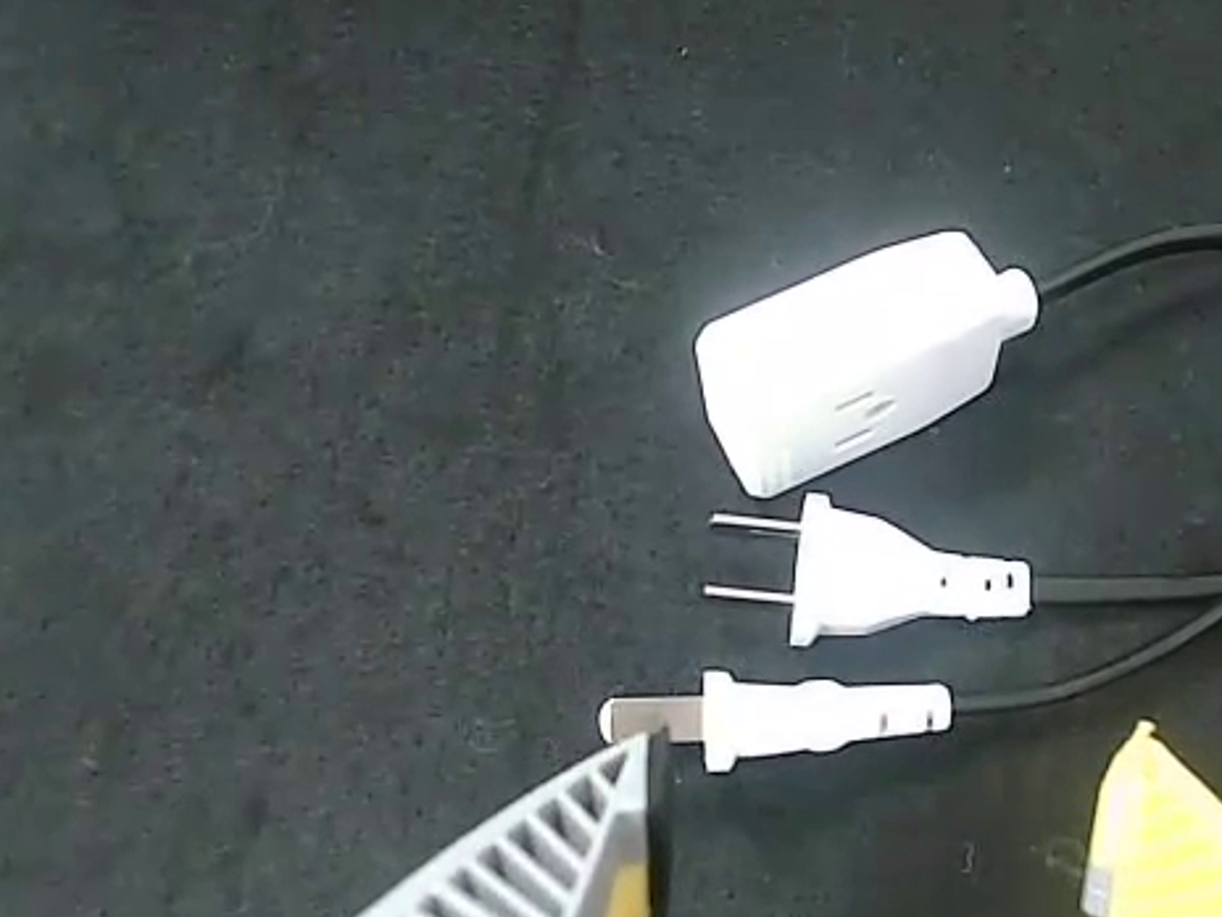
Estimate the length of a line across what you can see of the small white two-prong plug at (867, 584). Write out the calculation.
Real span ≈ 2.0 cm
Endpoints: (857, 511), (874, 631)
Span in pixels = √((874 − 857)² + (631 − 511)²) = 121 px
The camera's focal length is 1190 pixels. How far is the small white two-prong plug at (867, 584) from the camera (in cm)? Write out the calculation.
Depth = focal length × real span / span in pixels = 1190 × 2.0 / 121 = 19.7 cm
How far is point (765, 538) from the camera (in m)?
0.206
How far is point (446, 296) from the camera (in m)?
0.229
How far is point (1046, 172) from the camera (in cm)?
23.0
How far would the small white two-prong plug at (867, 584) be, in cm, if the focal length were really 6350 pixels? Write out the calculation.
Depth = focal length × real span / span in pixels = 6350 × 2.0 / 121 = 105.0 cm
